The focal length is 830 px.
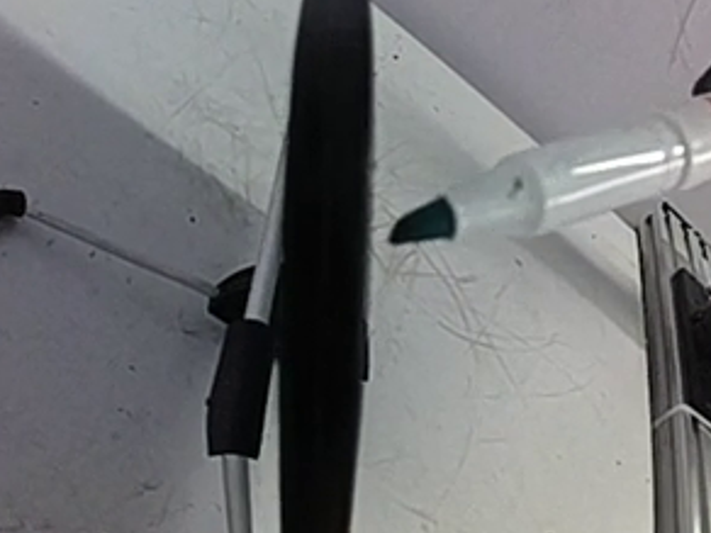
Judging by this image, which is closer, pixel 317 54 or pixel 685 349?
pixel 317 54

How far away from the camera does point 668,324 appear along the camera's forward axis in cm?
63.3

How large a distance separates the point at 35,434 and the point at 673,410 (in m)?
0.43

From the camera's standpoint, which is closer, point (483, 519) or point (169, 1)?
point (483, 519)

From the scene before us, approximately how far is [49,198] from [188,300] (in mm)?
72

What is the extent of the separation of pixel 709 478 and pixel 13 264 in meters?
0.44

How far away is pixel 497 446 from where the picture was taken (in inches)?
16.05

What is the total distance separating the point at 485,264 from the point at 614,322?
0.13m

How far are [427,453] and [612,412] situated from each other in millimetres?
184

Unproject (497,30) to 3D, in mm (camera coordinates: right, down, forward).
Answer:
(131, -213, 727)

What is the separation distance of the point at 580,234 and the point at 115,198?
0.43m

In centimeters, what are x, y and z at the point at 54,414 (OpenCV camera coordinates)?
(-10.0, 5.2, 26.5)

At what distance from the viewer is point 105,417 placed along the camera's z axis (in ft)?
0.91

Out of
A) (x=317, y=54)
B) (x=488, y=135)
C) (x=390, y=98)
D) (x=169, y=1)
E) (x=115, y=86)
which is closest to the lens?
(x=317, y=54)

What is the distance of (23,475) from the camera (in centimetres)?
24.2

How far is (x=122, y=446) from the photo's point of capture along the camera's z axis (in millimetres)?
274

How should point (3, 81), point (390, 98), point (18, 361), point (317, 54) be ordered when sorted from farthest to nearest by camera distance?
point (390, 98) > point (3, 81) > point (18, 361) > point (317, 54)

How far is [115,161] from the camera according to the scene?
1.204 ft

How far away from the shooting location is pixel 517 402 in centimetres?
44.6

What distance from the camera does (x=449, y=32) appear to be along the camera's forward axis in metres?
0.74

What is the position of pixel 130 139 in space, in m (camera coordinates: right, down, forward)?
(-0.109, -0.060, 0.386)

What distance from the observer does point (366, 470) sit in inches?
13.47

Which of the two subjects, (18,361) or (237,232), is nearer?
(18,361)
